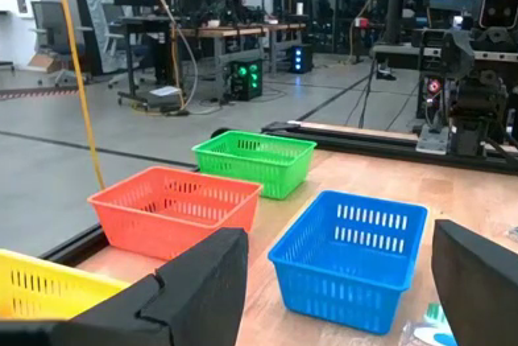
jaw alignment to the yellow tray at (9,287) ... Left by 24.2 centimetres, down by 15.5 centimetres
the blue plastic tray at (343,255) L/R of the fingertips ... Right
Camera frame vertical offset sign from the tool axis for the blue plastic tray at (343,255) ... Down
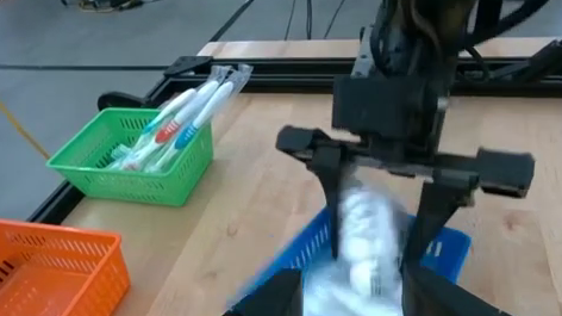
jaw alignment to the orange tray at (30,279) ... Left by 28.0 centimetres, down by 13.2 centimetres
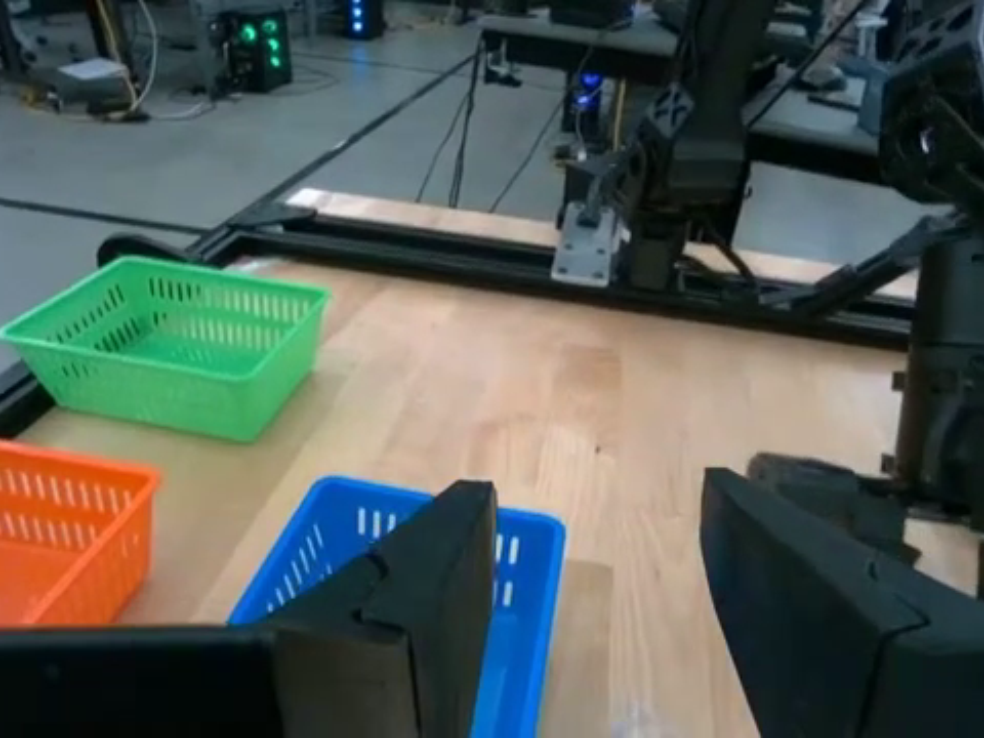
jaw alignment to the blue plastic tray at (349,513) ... Left by 9.3 centimetres, down by 10.3 centimetres
